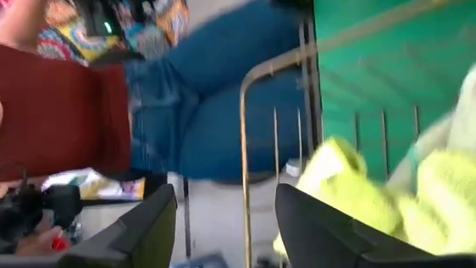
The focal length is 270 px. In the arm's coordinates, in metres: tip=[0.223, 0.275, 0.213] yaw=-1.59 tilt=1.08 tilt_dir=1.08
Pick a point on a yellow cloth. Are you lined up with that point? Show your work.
Yellow cloth: pixel (429, 219)
Spot straight below the gripper: (443, 181)
Gap right in the picture ≈ 0.019 m (as if seen from straight overhead; perspective puts the point's pixel left of the landing spot)
Gap up in the picture ≈ -0.019 m
Picture right, in the arm's axes = (cos(yaw), sin(yaw)) = (cos(-1.59), sin(-1.59)) = (-0.019, -1.000)
Picture up, in the arm's axes = (-sin(yaw), cos(yaw)) = (1.000, -0.019)
Move = gap right × picture right + gap up × picture up = 0.019 × (-0.019, -1.000) + (-0.019) × (1.000, -0.019) = (-0.019, -0.019) m
New position = tip + move = (0.223, 0.275) + (-0.019, -0.019) = (0.204, 0.256) m
Distance to move = √((-0.019)² + (-0.019)²) = 0.027 m
Lined up (within 0.02 m)? 0.027 ≥ 0.02, so no
